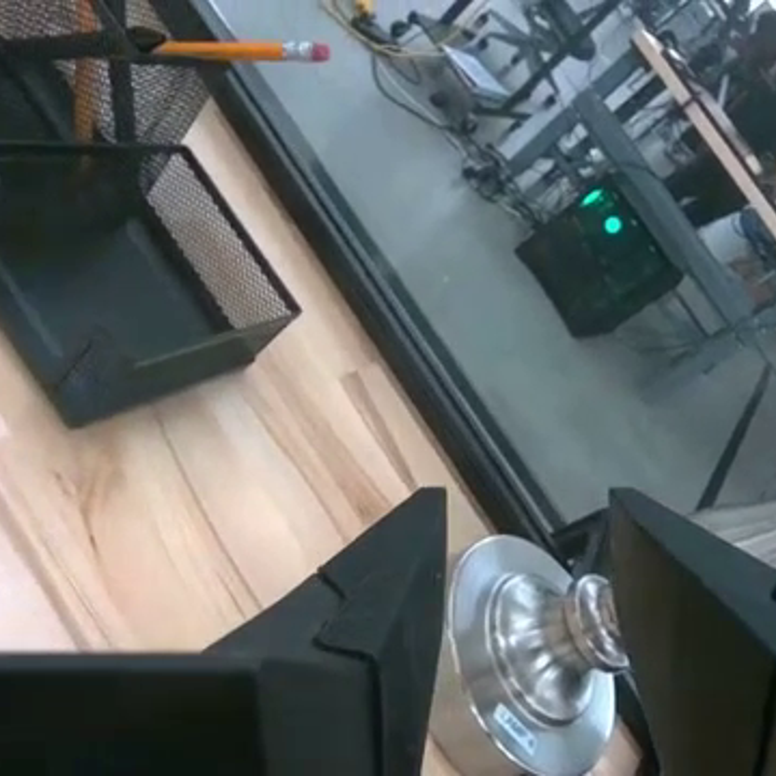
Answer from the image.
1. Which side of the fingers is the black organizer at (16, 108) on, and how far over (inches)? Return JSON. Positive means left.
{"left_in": 8.4}
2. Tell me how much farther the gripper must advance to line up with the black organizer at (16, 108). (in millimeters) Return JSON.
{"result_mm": 242}
